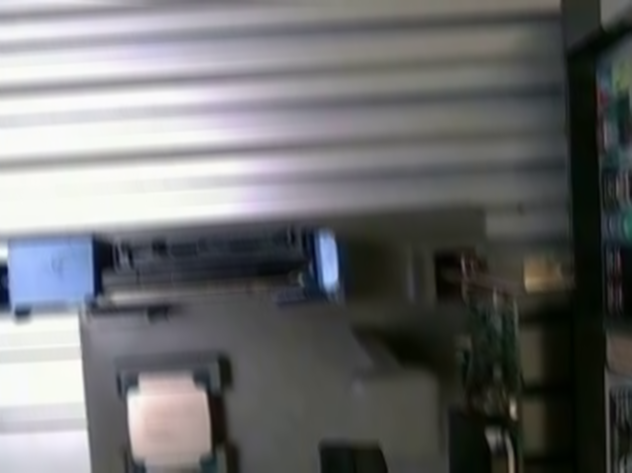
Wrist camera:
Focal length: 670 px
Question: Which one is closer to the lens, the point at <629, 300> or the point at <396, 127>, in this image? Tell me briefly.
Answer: Going with the point at <629, 300>.

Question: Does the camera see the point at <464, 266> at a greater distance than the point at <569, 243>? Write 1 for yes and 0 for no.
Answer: 0

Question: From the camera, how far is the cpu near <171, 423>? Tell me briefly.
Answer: Depth: 32.6 cm.

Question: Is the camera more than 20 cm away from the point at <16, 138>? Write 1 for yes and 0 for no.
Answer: 1

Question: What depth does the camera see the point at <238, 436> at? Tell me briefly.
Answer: About 34.2 cm from the camera.

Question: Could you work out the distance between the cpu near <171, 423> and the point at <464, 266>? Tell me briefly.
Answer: Approximately 16.3 cm.

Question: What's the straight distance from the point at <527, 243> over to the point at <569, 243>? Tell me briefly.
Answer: Roughly 2.2 cm.

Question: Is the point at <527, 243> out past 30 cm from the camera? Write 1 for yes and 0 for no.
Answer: 1

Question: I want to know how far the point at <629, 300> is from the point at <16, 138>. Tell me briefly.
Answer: About 31.9 cm apart.

